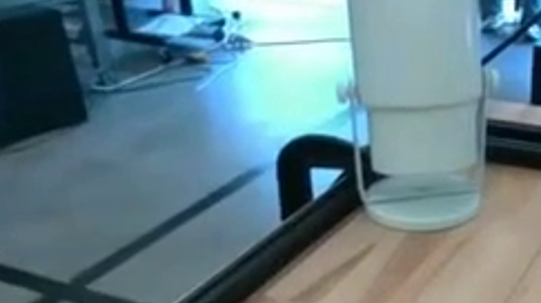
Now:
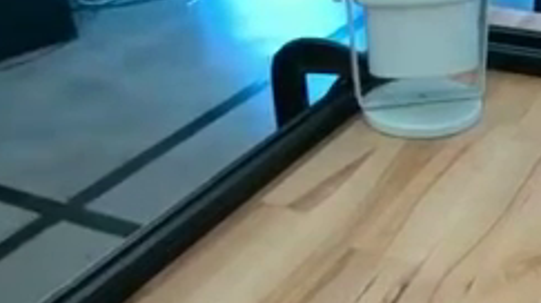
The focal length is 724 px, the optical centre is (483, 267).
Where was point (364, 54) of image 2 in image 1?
[366, 150]
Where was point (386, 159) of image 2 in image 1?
[387, 252]
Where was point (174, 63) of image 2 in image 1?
[181, 145]
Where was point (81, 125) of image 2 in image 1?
[87, 206]
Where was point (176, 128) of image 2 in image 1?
[181, 208]
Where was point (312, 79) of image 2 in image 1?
[317, 173]
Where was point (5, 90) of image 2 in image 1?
[15, 171]
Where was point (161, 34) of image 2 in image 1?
[169, 117]
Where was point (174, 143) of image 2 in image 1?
[178, 224]
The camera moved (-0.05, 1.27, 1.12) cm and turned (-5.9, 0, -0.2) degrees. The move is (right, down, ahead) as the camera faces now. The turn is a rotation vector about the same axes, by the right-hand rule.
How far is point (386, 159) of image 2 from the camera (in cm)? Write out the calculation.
Same point in image 1: (387, 252)
Lens distortion: small
Corrected for the turn = (387, 252) rotated by (5.9, 0, 0.2) degrees = (386, 177)
Shift in y = 177 - 159 = 18 px
Pixels from centre = 177 - 267 = -90 px
Depth = (focal length * move down - pixels from centre * move ahead) / shift = (724 * 1.27 - (-90) * 1.12) / 18 = (919.48 - (-100.8)) / 18 = 1020.28 / 18 = 56.7 cm
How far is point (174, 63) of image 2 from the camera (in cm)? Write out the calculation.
Same point in image 1: (181, 145)
Lens distortion: small
Corrected for the turn = (181, 145) rotated by (5.9, 0, 0.2) degrees = (175, 66)
Shift in y = 66 - 63 = 3 px, too small to triangulate
Depth by eye ~ 291.8 cm
